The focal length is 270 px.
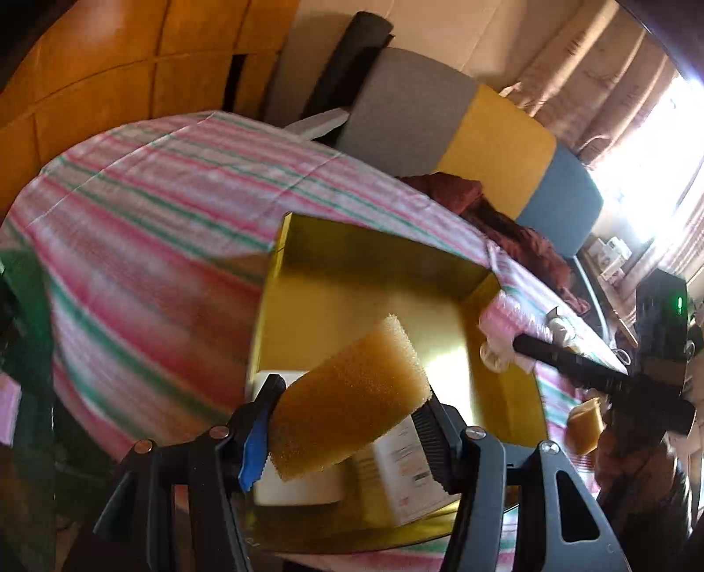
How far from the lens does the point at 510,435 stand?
238 millimetres

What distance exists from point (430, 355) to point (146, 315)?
280 millimetres

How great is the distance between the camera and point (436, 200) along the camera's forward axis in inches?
22.02

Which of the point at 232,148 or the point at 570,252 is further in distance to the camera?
the point at 570,252

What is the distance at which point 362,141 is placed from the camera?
2.838 ft

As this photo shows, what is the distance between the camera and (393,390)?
0.084 m

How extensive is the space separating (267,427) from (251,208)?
0.296 meters

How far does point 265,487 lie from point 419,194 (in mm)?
528

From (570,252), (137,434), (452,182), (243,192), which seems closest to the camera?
(137,434)

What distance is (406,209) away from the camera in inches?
17.07

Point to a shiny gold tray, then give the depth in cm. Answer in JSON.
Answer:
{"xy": [374, 260], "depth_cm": 30.8}

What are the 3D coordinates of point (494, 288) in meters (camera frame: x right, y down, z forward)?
(0.192, -0.025, 0.312)

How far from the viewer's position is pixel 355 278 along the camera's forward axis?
0.298 meters

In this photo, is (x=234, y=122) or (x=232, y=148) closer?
(x=232, y=148)

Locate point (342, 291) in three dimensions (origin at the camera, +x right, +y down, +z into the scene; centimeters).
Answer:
(-0.4, -1.7, 28.1)

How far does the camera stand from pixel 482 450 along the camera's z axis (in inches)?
2.49

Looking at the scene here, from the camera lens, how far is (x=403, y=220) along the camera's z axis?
1.334 ft

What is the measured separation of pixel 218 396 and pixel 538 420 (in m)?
0.301
